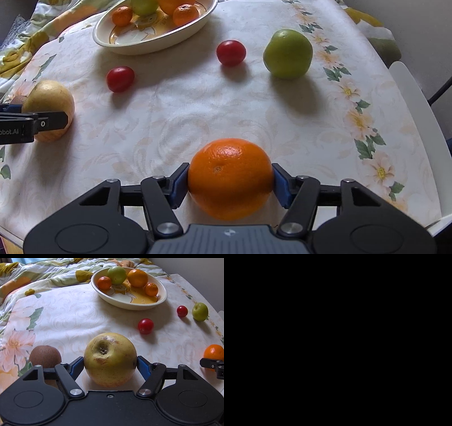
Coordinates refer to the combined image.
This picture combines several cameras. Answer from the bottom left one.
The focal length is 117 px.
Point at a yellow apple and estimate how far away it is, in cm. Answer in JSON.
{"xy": [110, 359], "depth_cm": 11.2}
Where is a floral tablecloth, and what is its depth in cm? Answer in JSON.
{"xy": [73, 319], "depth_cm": 22.1}
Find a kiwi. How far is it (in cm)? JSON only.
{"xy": [45, 356], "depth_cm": 13.4}
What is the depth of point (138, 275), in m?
0.271
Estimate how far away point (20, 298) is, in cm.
48.1
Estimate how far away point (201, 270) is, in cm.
60.6
